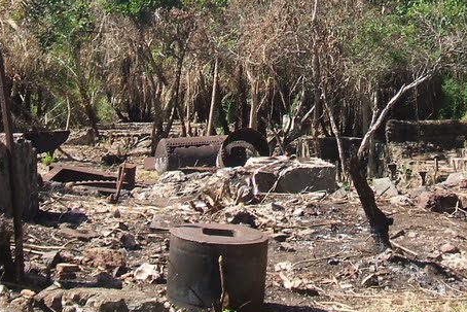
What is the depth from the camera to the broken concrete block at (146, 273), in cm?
761.7
